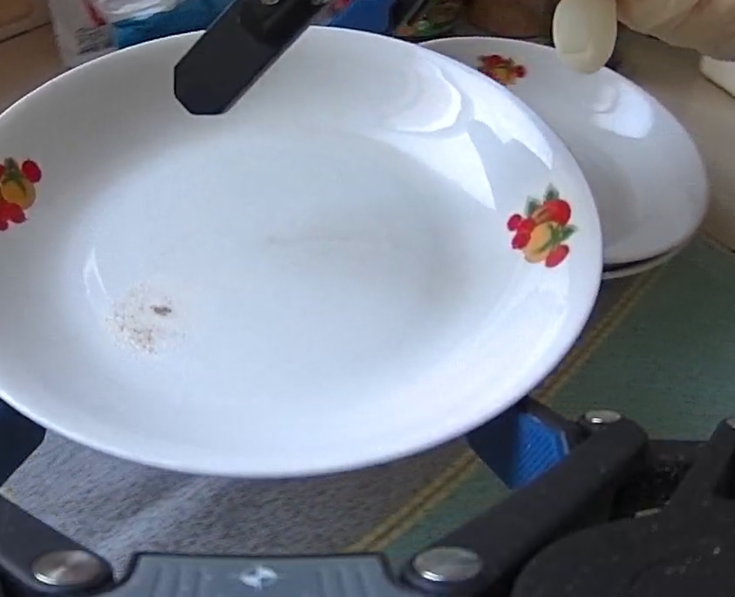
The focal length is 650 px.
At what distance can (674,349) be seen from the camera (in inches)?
10.56

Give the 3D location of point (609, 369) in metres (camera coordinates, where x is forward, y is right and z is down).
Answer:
(0.258, 0.101, 0.031)

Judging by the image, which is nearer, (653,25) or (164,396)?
(164,396)

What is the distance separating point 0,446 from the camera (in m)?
0.105

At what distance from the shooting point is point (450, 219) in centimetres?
18.8

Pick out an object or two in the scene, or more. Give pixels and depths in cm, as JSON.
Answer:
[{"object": "plate", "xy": [266, 247], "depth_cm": 17.8}]

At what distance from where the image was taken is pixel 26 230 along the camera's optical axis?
0.504 feet

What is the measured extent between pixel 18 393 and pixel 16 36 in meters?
0.435

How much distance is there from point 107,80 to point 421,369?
12.9cm

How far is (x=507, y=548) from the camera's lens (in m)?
0.071

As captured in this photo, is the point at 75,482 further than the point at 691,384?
No

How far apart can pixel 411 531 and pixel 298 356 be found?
0.292 ft

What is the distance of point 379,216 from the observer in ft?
0.617

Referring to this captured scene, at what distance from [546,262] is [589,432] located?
0.225ft

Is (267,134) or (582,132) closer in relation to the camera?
(267,134)

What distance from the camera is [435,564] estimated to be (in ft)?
0.221

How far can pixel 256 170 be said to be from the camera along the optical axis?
0.636 feet

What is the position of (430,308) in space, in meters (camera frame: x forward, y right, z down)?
(0.169, 0.016, 0.003)
